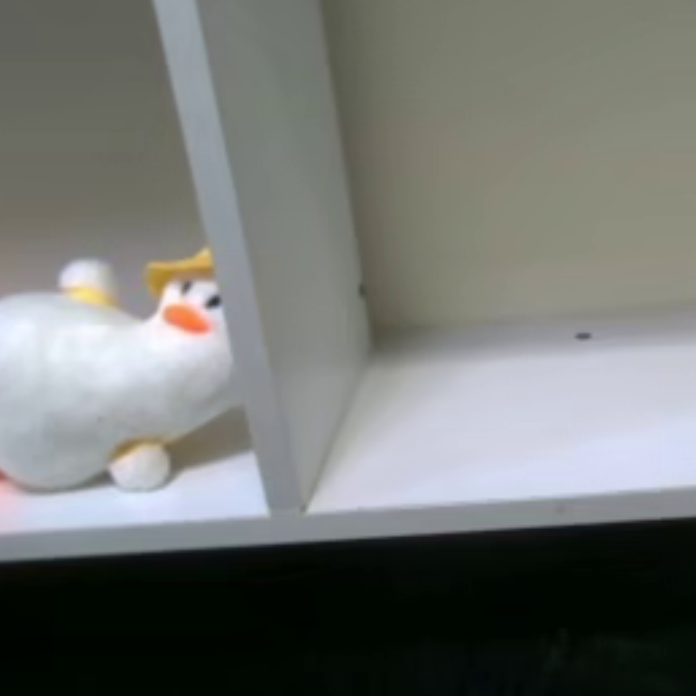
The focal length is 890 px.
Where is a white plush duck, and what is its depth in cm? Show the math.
Location: (93, 383)
Edge pixels: (28, 293), (45, 490)
Apparent span = √((45 - 28)² + (490 - 293)²) = 198 px
True span ≈ 7.7 cm
Depth = focal length · true span / apparent span = 890 · 7.7 / 198 = 34.6 cm
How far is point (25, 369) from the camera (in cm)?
32.8
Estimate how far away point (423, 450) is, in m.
0.358
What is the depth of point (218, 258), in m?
0.289
